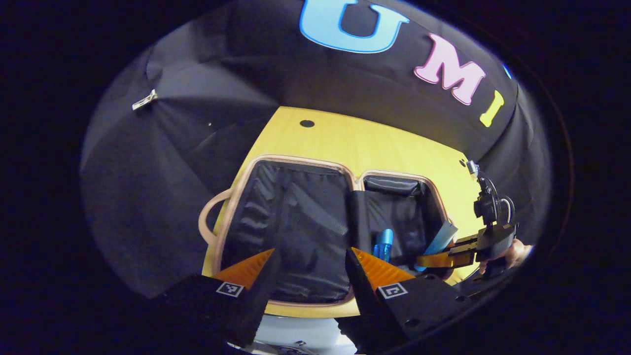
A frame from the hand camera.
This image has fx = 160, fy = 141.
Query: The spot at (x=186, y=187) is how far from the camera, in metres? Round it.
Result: 0.40 metres.
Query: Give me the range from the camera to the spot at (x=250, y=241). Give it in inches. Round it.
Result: 9 inches.
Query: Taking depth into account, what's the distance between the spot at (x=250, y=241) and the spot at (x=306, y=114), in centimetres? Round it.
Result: 55 centimetres.
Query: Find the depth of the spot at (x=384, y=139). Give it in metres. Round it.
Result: 0.56 metres.
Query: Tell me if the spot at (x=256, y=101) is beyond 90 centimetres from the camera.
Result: No.
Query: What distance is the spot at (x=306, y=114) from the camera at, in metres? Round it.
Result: 0.58 metres.
